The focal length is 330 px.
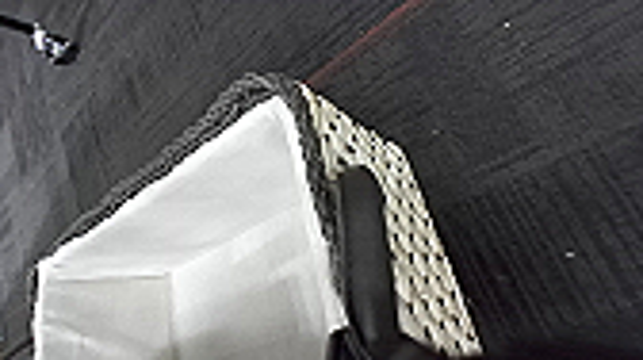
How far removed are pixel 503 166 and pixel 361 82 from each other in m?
0.204

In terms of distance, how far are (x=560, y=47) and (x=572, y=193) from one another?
14.5 centimetres

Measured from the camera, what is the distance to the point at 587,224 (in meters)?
0.318

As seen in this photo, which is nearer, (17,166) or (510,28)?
(510,28)

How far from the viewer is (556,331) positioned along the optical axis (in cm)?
33.0

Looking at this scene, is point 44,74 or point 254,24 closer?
point 254,24

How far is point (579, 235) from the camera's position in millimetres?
321

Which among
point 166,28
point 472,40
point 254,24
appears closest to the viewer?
point 472,40

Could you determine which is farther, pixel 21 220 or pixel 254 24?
pixel 21 220

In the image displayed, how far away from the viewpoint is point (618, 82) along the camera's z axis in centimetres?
30.7

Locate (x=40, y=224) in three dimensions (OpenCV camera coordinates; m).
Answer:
(-0.843, 0.127, 1.029)

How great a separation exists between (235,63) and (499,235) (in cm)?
48.1

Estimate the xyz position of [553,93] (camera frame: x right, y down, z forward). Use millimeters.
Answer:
(242, -90, 334)

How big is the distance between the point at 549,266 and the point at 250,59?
1.649 feet

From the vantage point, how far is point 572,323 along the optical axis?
1.062 feet

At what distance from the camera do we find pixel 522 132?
1.144 feet

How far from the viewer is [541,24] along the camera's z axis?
0.339 meters

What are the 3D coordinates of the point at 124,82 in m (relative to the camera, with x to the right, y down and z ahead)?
(-0.439, -0.236, 0.779)

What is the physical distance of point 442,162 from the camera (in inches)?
15.47

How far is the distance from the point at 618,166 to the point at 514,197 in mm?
88

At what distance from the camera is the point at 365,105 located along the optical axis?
44.7 cm

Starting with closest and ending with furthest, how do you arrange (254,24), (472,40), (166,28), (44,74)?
(472,40) < (254,24) < (166,28) < (44,74)

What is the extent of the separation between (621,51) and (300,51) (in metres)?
0.371
